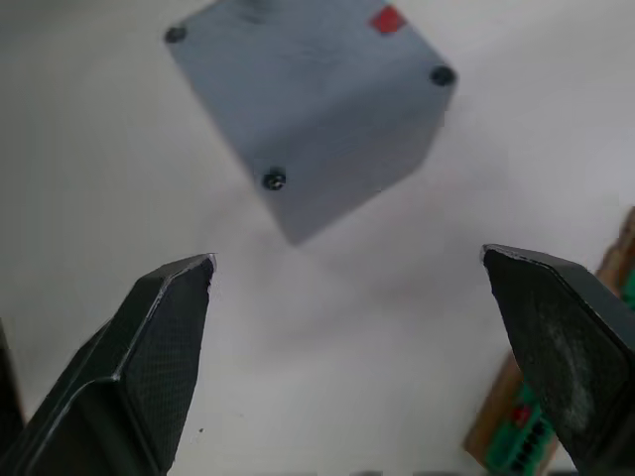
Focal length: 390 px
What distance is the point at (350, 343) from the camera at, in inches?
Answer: 5.9 inches
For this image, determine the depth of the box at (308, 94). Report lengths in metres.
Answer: 0.122 metres
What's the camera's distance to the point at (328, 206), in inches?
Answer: 5.8 inches
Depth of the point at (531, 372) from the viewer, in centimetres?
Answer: 8.1 centimetres
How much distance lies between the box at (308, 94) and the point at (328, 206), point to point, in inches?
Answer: 1.7 inches
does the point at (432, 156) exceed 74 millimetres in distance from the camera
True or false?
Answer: True
